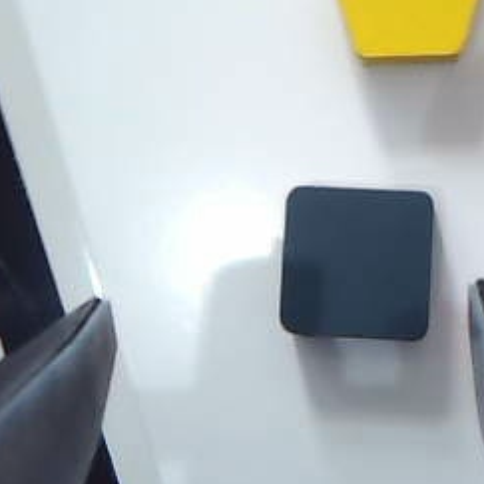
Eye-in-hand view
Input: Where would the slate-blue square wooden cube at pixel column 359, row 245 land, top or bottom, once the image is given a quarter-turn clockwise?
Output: Bottom.
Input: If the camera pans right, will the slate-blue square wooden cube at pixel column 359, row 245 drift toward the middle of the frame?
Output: Yes.
